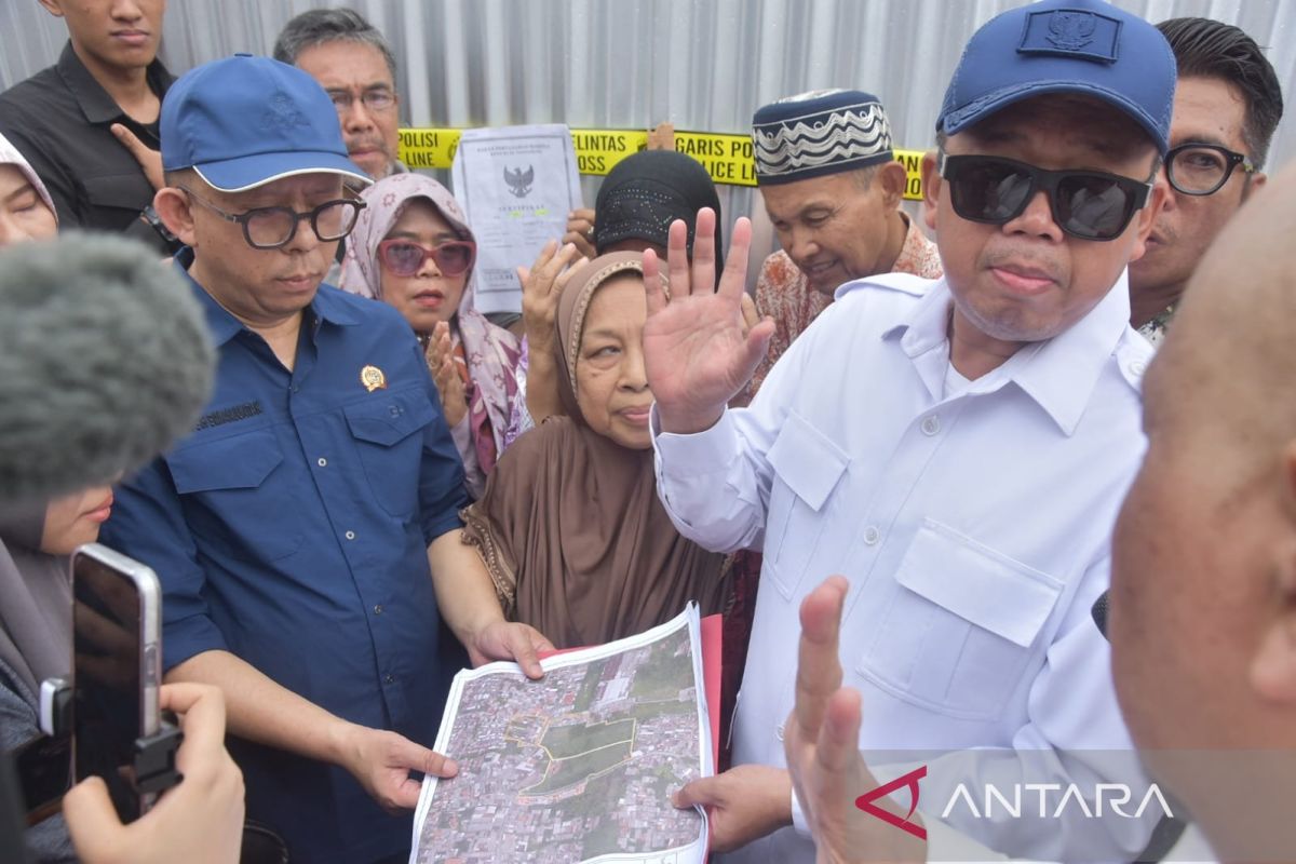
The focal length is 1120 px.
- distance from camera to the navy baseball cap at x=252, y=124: 1.20m
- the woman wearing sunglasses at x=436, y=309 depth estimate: 1.67m
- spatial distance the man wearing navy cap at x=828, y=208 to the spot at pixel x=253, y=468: 0.83m
